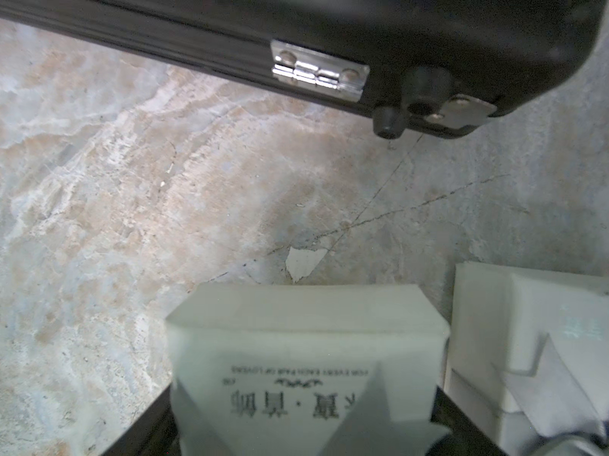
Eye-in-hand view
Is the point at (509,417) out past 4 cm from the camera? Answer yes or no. Yes
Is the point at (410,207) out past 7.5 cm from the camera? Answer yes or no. Yes
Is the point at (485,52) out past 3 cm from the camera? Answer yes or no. Yes
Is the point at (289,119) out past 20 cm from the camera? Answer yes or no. No
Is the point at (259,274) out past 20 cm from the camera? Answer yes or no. No
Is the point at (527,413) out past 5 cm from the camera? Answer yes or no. Yes
